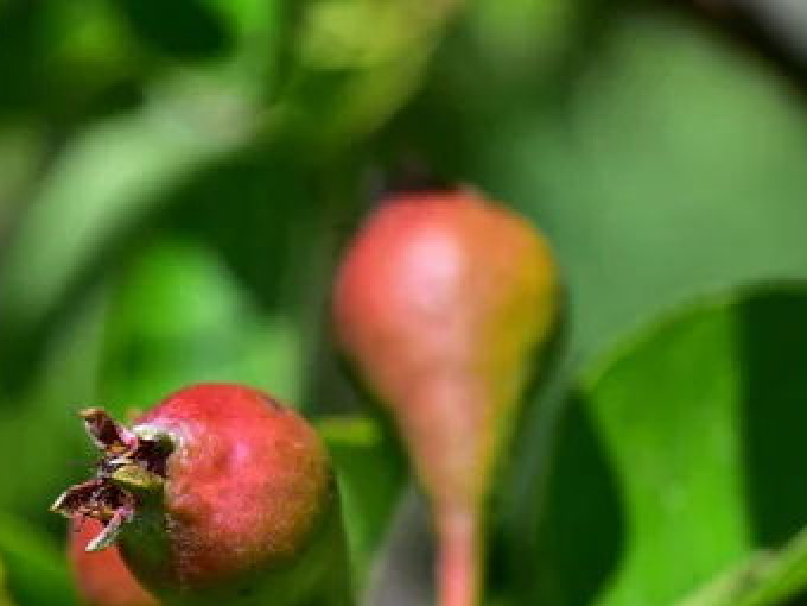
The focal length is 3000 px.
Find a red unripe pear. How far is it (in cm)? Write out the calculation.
Position in the image: (214, 502)
Edges: (89, 431), (342, 550)
Span in the image = sqrt((342 - 89)^2 + (550 - 431)^2) = 280 px
Real span: about 1.9 cm
Distance from the camera = focal length * real span / span in the image = 3000 * 1.9 / 280 = 20.4 cm
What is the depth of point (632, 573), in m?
0.255
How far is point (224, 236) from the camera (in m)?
0.315
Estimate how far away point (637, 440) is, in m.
0.256
